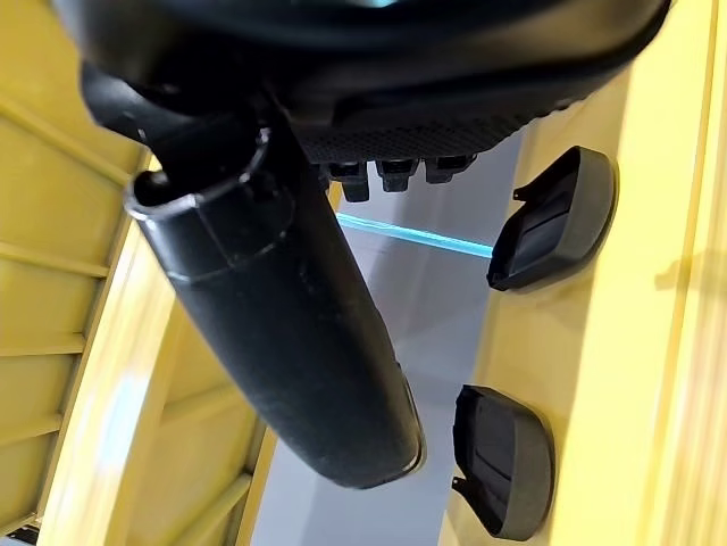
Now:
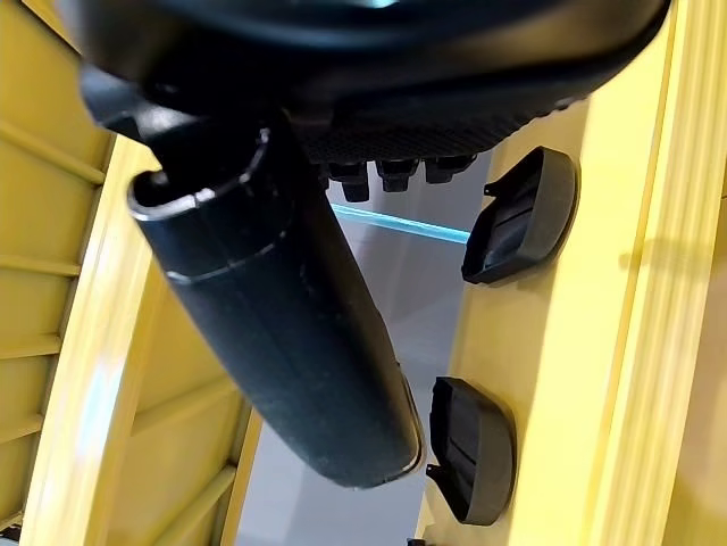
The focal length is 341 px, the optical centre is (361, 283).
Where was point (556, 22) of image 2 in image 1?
on the gripper
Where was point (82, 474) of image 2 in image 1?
[105, 480]
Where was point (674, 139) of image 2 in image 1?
[721, 139]
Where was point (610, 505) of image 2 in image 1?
[665, 530]
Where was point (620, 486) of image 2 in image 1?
[676, 509]
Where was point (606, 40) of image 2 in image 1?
on the gripper
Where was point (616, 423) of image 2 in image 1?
[670, 441]
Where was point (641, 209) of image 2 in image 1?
[689, 212]
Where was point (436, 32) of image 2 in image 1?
on the gripper
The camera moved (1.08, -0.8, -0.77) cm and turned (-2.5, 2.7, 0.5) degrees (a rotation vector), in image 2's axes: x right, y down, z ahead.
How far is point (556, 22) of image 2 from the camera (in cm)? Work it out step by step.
In image 1: it moves with the camera, so can't triangulate
Estimated depth: about 4.3 cm
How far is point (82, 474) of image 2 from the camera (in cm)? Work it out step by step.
In image 1: (105, 480)
Lens distortion: small
Without the rotation = (105, 480) rotated by (2.5, -2.7, -0.5) degrees = (87, 470)
Parallax in x = 87 - 82 = 5 px, too small to triangulate
Estimated depth: about 24.7 cm
